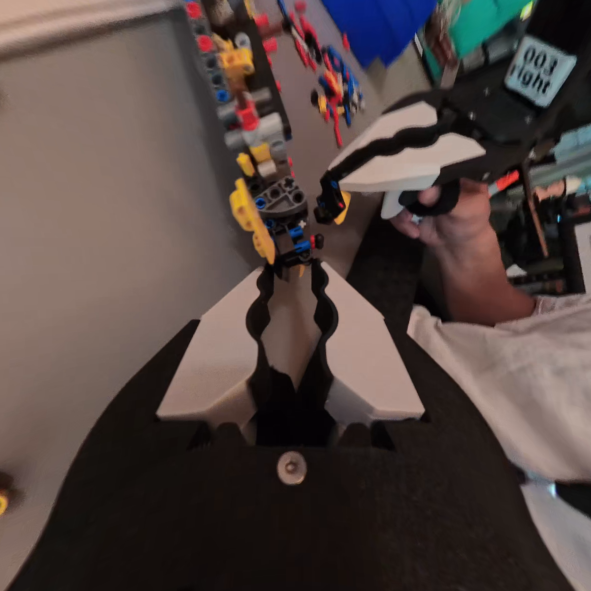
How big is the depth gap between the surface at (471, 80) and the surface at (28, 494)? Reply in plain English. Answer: My estimate is 0.919 m.
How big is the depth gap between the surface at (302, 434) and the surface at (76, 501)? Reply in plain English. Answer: My estimate is 0.116 m.
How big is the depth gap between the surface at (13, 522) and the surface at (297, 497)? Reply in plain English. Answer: My estimate is 0.047 m.
